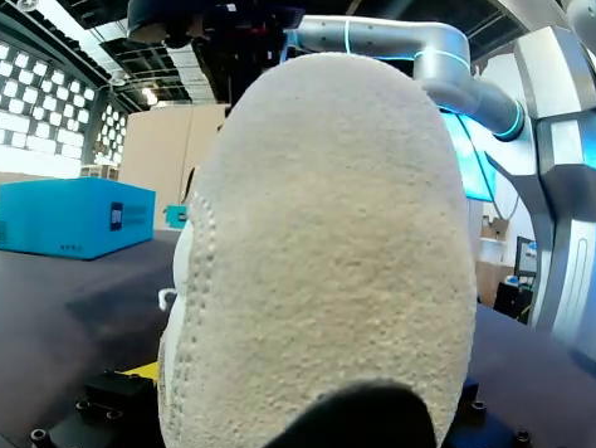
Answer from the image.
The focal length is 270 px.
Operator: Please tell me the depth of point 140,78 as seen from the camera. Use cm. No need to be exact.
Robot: 443 centimetres
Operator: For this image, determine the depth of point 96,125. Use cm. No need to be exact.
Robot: 443 centimetres
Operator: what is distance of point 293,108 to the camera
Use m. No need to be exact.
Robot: 0.06 metres
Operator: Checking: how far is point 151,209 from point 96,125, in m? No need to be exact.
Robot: 6.02 metres
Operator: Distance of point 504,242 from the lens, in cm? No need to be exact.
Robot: 246 centimetres
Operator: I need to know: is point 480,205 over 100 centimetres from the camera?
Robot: yes
